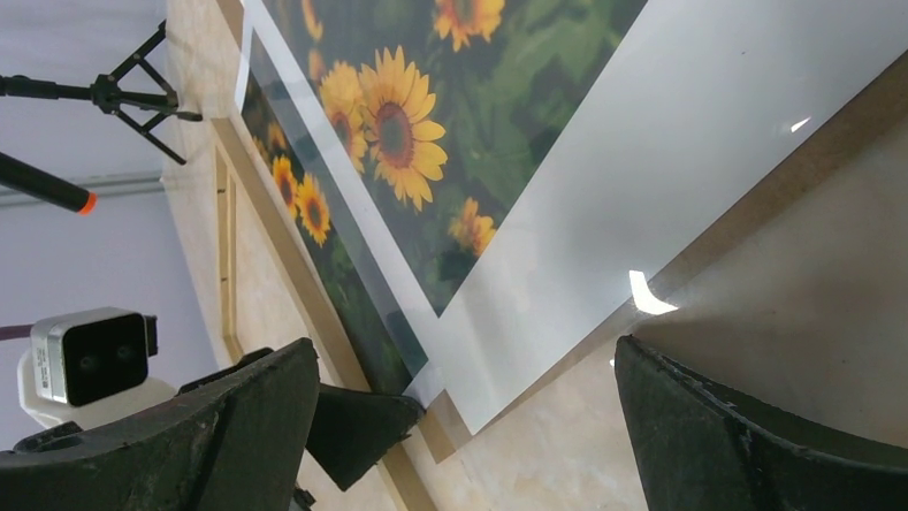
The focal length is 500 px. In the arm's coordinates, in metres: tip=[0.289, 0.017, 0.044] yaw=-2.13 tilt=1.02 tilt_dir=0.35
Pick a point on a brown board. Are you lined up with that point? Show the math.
Brown board: pixel (758, 207)
Where the gripper would land if lowered straight down: (555, 318)
Gap right in the picture ≈ 0.059 m
Gap up in the picture ≈ 0.047 m
Picture right, in the arm's axes = (cos(yaw), sin(yaw)) = (cos(-2.13), sin(-2.13)) = (-0.531, -0.848)
Picture up, in the arm's axes = (-sin(yaw), cos(yaw)) = (0.848, -0.531)
Move = gap right · picture right + gap up · picture up = 0.059 · (-0.531, -0.848) + 0.047 · (0.848, -0.531) = (0.009, -0.075) m
New position = tip + move = (0.289, 0.017) + (0.009, -0.075) = (0.298, -0.058) m
Distance to move = √(0.009² + (-0.075)²) = 0.076 m
Lined up (within 0.02 m)? 0.076 ≥ 0.02, so no
